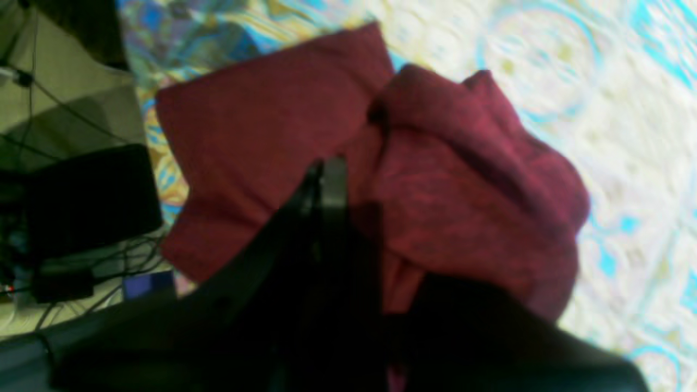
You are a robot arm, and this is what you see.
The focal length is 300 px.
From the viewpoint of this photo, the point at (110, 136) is 1008 mm away.
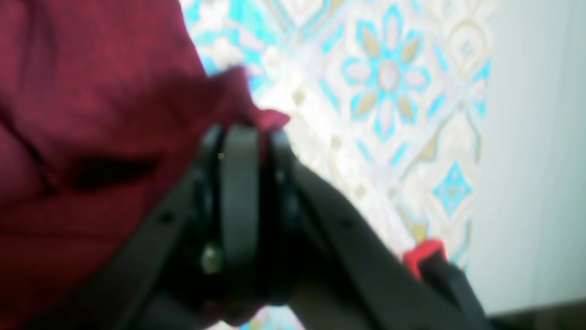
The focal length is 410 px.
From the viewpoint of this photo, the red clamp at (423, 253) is 265 mm away.
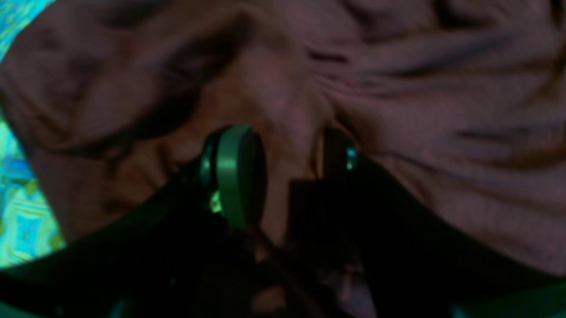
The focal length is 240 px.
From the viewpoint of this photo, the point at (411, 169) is 122 mm away.
